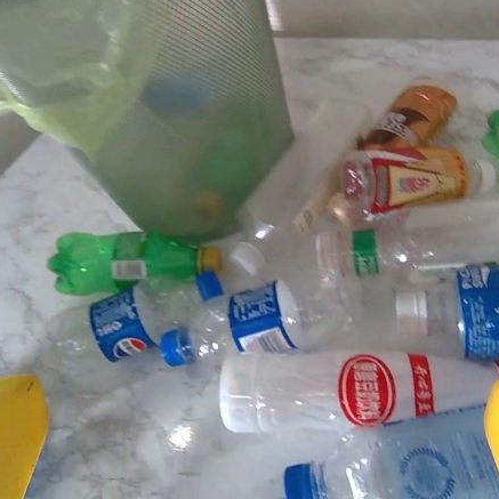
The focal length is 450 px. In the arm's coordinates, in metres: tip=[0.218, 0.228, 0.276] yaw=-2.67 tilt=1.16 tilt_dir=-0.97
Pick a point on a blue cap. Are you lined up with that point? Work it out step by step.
Blue cap: at (298, 479)
Where the gripper would land if lowered straight down: below the image
Error right in the image ~ -0.042 m
Error up in the image ~ 0.029 m
Image right, in the arm's axes = (cos(yaw), sin(yaw)) = (cos(-2.67), sin(-2.67)) = (-0.891, -0.454)
Image up, in the arm's axes = (-sin(yaw), cos(yaw)) = (0.454, -0.891)
Move = error right * image right + error up * image up = -0.042 * (-0.891, -0.454) + 0.029 * (0.454, -0.891) = (0.051, -0.007) m
Target = tip + move = (0.218, 0.228) + (0.051, -0.007) = (0.269, 0.221) m
Distance to move = sqrt(0.051**2 + (-0.007)**2) = 0.051 m
Lined up (within 0.02 m)? 0.051 >= 0.02, so no
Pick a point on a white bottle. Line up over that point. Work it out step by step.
White bottle: at (340, 389)
Where the gripper would land if lowered straight down: below the image
Error right in the image ~ -0.009 m
Error up in the image ~ 0.077 m
Image right, in the arm's axes = (cos(yaw), sin(yaw)) = (cos(-2.67), sin(-2.67)) = (-0.891, -0.454)
Image up, in the arm's axes = (-sin(yaw), cos(yaw)) = (0.454, -0.891)
Move = error right * image right + error up * image up = -0.009 * (-0.891, -0.454) + 0.077 * (0.454, -0.891) = (0.043, -0.065) m
Target = tip + move = (0.218, 0.228) + (0.043, -0.065) = (0.261, 0.163) m
Distance to move = sqrt(0.043**2 + (-0.065)**2) = 0.078 m
Lined up to begin with (within 0.02 m)? 0.078 >= 0.02, so no
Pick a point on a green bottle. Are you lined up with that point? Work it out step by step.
Green bottle: at (93, 264)
Where the gripper would land if lowered straight down: below the image
Error right in the image ~ -0.226 m
Error up in the image ~ 0.215 m
Image right, in the arm's axes = (cos(yaw), sin(yaw)) = (cos(-2.67), sin(-2.67)) = (-0.891, -0.454)
Image up, in the arm's axes = (-sin(yaw), cos(yaw)) = (0.454, -0.891)
Move = error right * image right + error up * image up = -0.226 * (-0.891, -0.454) + 0.215 * (0.454, -0.891) = (0.299, -0.089) m
Target = tip + move = (0.218, 0.228) + (0.299, -0.089) = (0.517, 0.139) m
Distance to move = sqrt(0.299**2 + (-0.089)**2) = 0.312 m
Lined up (within 0.02 m)? 0.312 >= 0.02, so no
